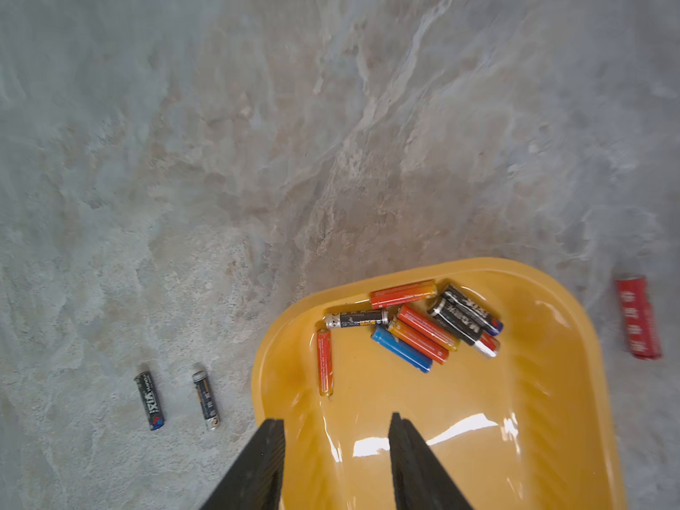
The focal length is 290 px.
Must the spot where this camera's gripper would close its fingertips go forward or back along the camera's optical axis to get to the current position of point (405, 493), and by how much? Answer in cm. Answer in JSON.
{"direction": "back", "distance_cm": 2.2}

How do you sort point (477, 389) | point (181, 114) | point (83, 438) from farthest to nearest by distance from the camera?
point (83, 438)
point (181, 114)
point (477, 389)

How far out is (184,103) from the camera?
20.5cm

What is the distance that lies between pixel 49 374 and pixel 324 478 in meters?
0.241

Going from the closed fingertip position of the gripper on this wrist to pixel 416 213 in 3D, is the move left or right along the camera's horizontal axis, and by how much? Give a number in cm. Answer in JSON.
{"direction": "right", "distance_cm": 5.0}

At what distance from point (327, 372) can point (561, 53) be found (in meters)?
0.235

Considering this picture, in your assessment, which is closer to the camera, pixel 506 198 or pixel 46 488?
pixel 506 198

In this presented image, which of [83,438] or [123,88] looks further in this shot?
[83,438]

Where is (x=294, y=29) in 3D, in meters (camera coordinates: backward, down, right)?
(-0.190, -0.137, -0.029)

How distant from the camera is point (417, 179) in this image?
186 mm

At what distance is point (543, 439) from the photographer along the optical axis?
0.564 ft

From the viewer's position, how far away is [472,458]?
18.9 cm

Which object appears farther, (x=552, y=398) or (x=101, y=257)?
(x=101, y=257)

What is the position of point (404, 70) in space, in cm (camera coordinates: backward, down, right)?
(-18.3, -10.8, 4.1)

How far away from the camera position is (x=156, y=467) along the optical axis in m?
0.226

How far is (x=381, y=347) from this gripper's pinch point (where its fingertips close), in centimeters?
10.2

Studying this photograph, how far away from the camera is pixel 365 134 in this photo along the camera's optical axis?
189 mm

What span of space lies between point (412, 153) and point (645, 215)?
142 millimetres

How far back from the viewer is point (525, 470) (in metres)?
0.184

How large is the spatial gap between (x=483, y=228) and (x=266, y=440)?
16.6 cm

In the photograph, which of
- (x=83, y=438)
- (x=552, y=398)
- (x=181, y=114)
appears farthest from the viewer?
(x=83, y=438)

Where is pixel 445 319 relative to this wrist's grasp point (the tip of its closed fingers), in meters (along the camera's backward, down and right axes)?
(-0.086, -0.014, 0.067)

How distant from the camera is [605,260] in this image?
175 mm

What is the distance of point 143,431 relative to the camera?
0.742 feet

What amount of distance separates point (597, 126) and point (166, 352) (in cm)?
32.3

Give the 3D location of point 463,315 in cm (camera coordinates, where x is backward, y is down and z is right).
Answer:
(-17.9, 3.6, 7.8)

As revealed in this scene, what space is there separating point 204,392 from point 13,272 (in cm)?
18.8
